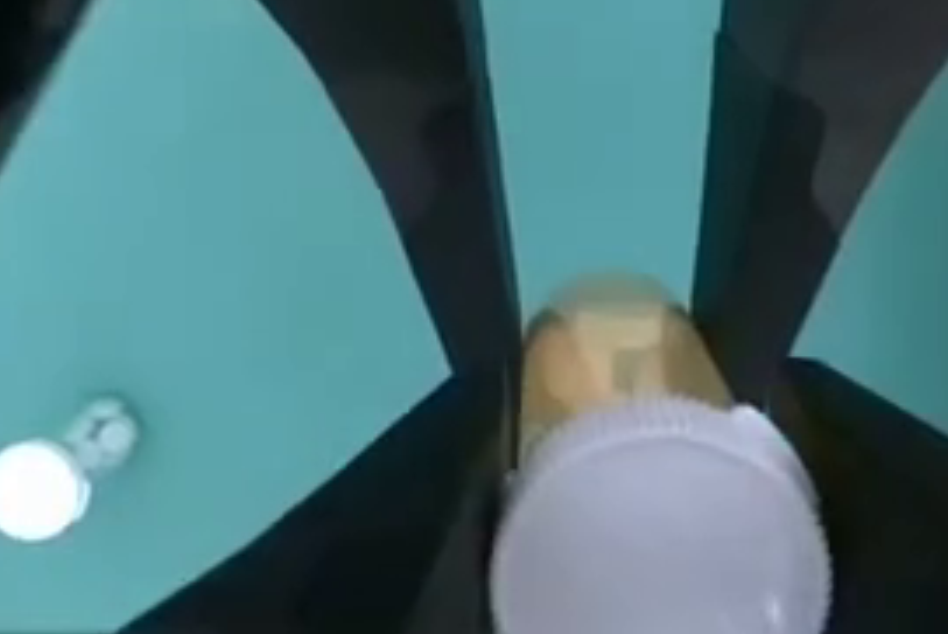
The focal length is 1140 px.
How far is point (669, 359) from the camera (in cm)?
10.8
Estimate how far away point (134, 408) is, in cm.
36.2
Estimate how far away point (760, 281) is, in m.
0.124
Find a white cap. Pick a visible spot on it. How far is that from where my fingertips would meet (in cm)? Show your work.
Where the fingertips would meet: at (636, 402), depth ≈ 10.9 cm
White cap: at (655, 558), depth ≈ 8.3 cm
Ahead = object depth - fingertip depth = 8.3 - 10.9 = -2.6 cm
Right of the fingertips ≈ -0.1 cm
Down from the fingertips ≈ 0.7 cm
Distance = √(ahead² + right² + down²) = √((-2.6)² + (-0.1)² + 0.7²) = 2.7 cm
